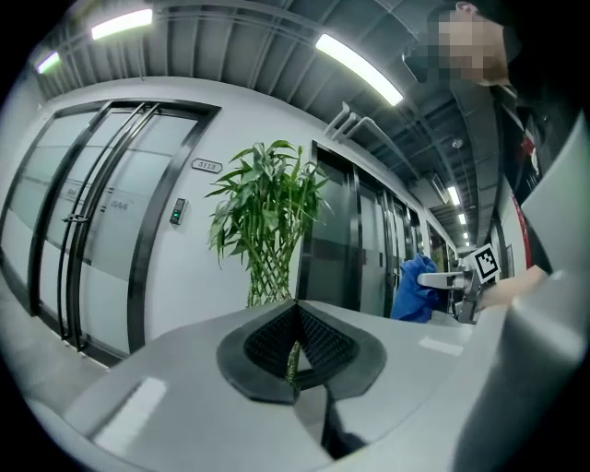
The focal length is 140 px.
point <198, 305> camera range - 0.76 meters.
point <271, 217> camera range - 0.48 meters.
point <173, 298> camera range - 0.70 meters.
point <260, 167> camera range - 0.54 meters.
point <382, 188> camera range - 2.04 meters.
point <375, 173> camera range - 2.05 meters.
